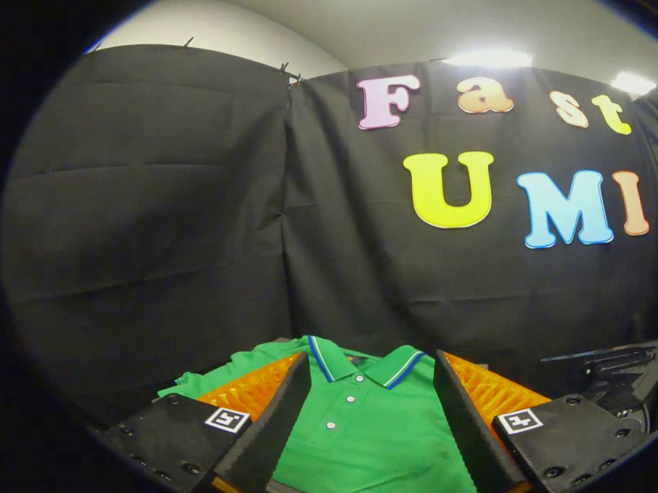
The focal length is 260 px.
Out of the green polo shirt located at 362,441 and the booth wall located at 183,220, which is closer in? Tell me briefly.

Closer: the green polo shirt

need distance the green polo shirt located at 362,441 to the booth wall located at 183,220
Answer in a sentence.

I'd say 0.745 metres.

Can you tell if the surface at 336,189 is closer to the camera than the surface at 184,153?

No.

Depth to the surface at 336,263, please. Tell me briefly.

0.949 metres.

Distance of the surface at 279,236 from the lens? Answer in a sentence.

It's 0.970 metres away.

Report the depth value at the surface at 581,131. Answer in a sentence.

The surface at 581,131 sits about 0.534 metres away.

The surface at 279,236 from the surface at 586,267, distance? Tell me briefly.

About 1.134 metres.

